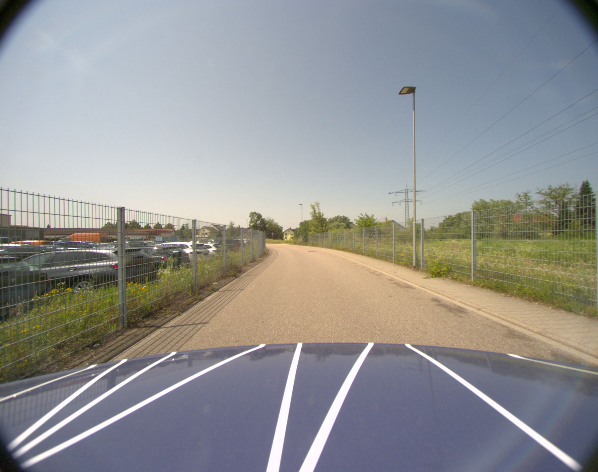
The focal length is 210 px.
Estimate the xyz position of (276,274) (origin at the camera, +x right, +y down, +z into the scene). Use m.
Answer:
(-1.07, 1.64, 9.57)

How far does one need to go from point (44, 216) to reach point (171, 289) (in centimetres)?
287

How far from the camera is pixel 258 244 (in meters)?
15.6

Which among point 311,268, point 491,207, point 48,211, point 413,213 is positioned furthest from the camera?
point 491,207

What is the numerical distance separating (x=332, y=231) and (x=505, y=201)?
3001cm

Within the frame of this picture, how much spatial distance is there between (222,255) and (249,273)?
6.08 feet

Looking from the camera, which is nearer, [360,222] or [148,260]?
[148,260]

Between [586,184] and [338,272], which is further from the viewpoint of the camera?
[586,184]

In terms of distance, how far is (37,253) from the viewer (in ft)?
7.77

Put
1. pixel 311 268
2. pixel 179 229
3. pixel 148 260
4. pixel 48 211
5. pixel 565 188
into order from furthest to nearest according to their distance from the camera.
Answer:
1. pixel 565 188
2. pixel 311 268
3. pixel 179 229
4. pixel 148 260
5. pixel 48 211

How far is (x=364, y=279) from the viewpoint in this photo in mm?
7769

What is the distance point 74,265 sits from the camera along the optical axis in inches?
111

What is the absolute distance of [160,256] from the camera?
4593 millimetres

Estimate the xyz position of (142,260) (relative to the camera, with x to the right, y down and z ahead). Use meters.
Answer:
(-3.07, 0.44, 4.10)

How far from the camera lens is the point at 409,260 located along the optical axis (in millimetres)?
9760

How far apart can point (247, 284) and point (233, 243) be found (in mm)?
2657

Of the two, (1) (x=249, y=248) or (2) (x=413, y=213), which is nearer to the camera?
(2) (x=413, y=213)

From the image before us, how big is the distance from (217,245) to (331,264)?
667cm

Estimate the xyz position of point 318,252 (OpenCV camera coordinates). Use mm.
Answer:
(1904, 1427, 22066)

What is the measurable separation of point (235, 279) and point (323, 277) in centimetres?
347

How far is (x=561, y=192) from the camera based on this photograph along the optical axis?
5339 cm

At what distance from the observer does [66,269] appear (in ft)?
8.96

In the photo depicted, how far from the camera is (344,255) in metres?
16.6
